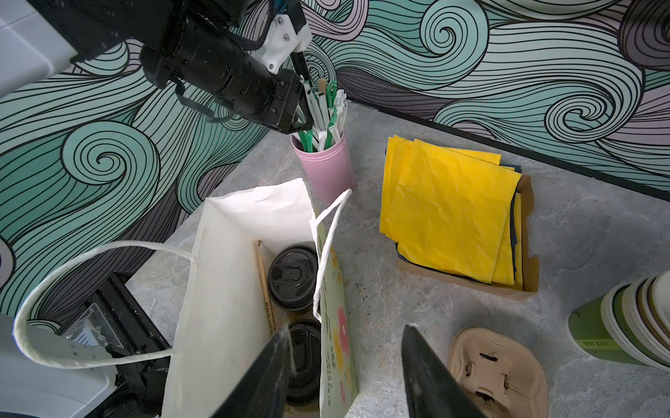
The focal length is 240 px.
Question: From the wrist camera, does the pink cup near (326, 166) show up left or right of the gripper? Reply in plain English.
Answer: In the photo, the pink cup near (326, 166) is found to the left of the gripper.

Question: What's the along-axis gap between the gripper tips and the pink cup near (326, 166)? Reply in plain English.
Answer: The remaining forward travel before the fingers are even with the pink cup near (326, 166) is 37.5 centimeters.

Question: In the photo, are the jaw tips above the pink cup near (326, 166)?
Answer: No.

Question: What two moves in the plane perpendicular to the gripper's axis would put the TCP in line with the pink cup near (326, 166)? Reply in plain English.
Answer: In the tool frame, pointing the fingers straight at the pink cup near (326, 166) calls for a shift of 2.8 centimeters left and 5.3 centimeters down.

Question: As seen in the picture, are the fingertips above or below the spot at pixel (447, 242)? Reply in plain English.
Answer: The fingertips appear below the spot at pixel (447, 242) in the picture.

